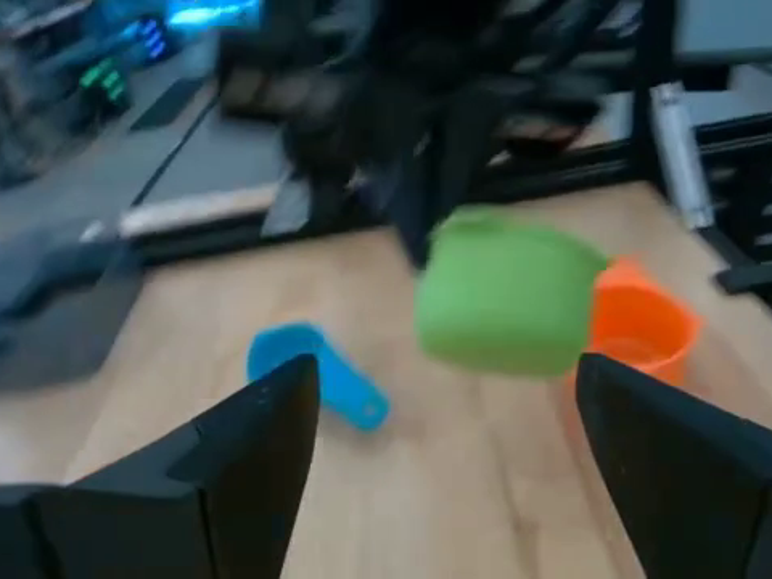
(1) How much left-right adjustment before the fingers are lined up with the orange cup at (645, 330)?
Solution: Something like 0.166 metres right.
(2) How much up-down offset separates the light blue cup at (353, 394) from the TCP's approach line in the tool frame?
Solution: I'd say 0.142 metres down.
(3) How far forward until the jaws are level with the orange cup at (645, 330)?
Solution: About 0.254 metres.
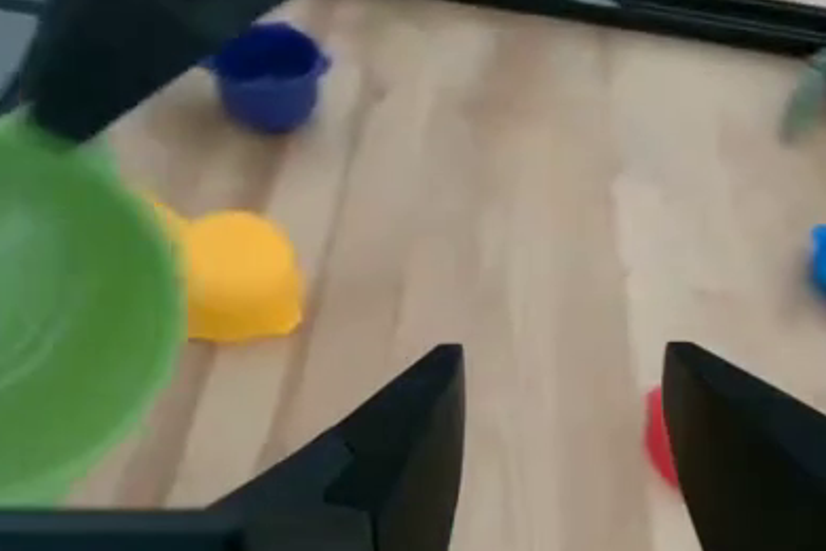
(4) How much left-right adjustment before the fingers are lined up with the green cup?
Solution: Something like 0.117 metres left.
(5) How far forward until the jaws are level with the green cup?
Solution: About 0.036 metres.
